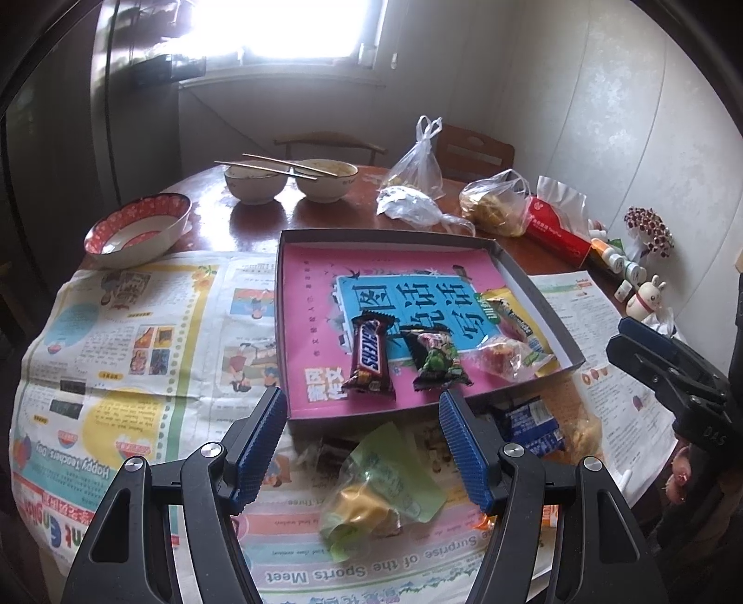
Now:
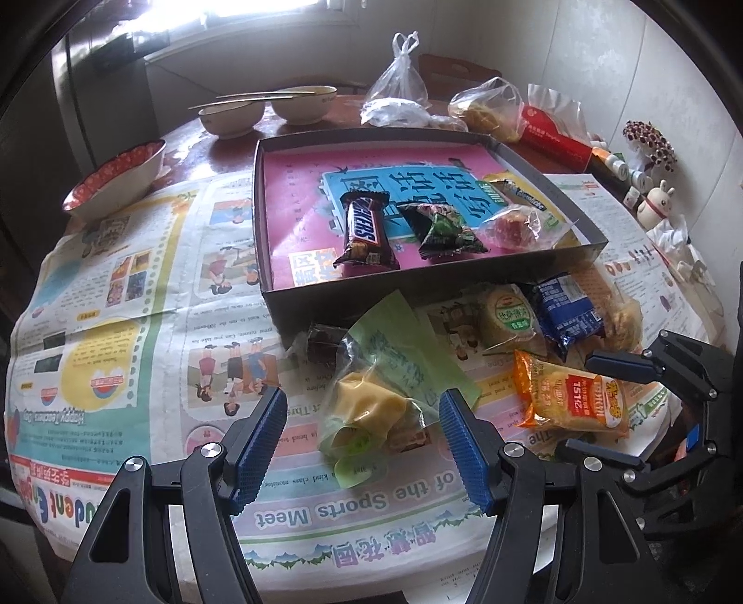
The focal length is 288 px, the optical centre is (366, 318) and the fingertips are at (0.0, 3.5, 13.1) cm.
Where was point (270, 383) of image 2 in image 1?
[283, 477]
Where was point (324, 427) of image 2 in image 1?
[325, 520]
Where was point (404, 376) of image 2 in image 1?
[389, 488]
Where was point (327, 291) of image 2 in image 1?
[336, 422]
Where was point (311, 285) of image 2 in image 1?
[324, 414]
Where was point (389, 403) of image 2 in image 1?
[376, 511]
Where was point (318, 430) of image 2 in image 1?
[320, 519]
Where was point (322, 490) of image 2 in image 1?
[318, 560]
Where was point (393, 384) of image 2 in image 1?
[380, 494]
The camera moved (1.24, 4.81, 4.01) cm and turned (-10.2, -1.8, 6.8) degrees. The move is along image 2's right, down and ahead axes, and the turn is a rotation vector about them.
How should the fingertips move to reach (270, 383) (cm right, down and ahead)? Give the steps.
Same point in image 1: (283, 477)
Lens distortion: too large to triangulate
Depth ≈ 14.6 cm
Right of the camera ≈ -5.1 cm
Down from the camera ≈ 3.5 cm
Offset = (right, down, depth) - fingertips = (-5.1, 3.5, 14.6) - (0.0, 3.5, 13.1) = (-5.1, 0.0, 1.5) cm
Between the fingers? no
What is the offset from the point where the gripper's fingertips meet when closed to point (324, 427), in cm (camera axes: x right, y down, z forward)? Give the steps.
Same point in image 1: (325, 520)
Lens distortion: significant, but it mostly cancels in the depth
Corrected for the turn = (325, 520) rotated by (10.2, 1.8, -6.8) degrees = (357, 453)
Shift in x = 357 - 324 = 33 px
Pixels from centre = 357 - 366 = -9 px
Depth = (focal length · move right - pixels from centre · move ahead) / shift = (288 · 1.24 - (-9) · 4.01) / 33 = (357.12 - (-36.09)) / 33 = 393.21 / 33 = 11.9 cm
Right of the camera ≈ -1.8 cm
Down from the camera ≈ 4.8 cm
Offset = (right, down, depth) - fingertips = (-1.8, 4.8, 11.9) - (0.0, 3.5, 13.1) = (-1.8, 1.3, -1.2) cm
Between the fingers? yes
